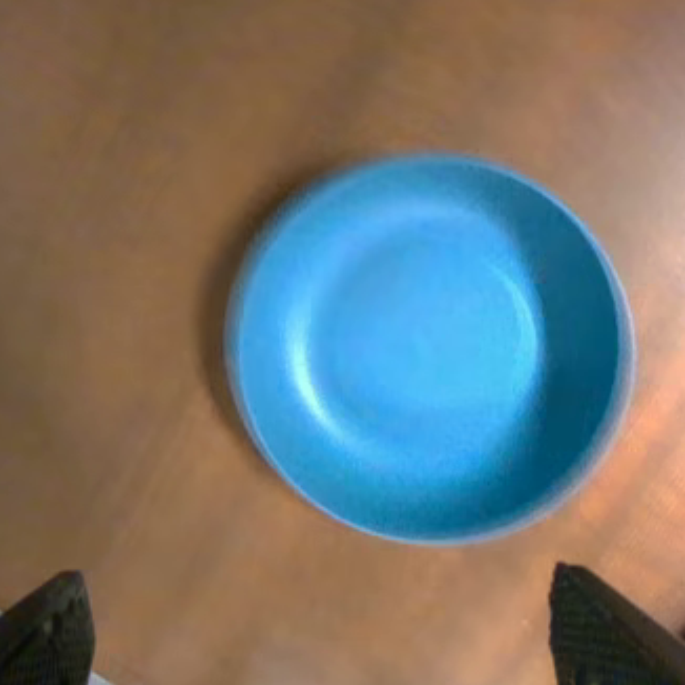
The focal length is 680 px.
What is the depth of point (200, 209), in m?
0.416
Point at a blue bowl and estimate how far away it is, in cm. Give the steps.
Position in the image: (429, 330)
Opposite edges: (227, 349), (631, 349)
Size in pixels = 631 − 227 = 404 px
True size ≈ 21.4 cm
Distance = focal length × true size ÷ size in pixels = 680 × 21.4 ÷ 404 = 36.0 cm
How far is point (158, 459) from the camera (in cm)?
45.3
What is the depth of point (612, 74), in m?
0.350
